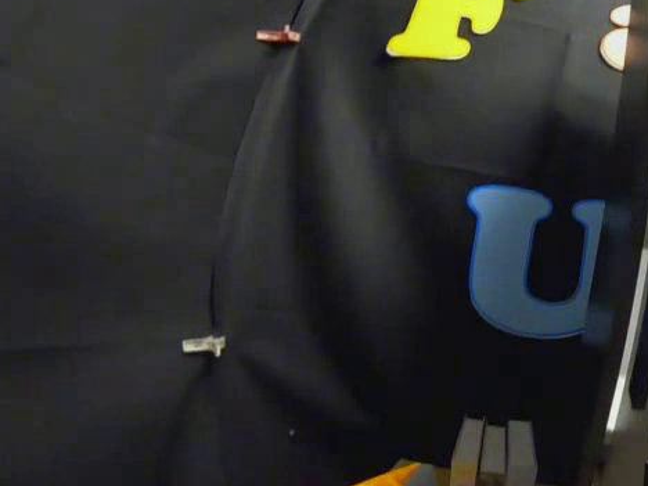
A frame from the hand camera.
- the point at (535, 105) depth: 29.7 in
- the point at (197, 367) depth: 34.1 in
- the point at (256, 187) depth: 36.7 in
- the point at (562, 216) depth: 28.1 in
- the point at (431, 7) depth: 34.5 in
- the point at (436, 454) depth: 32.7 in
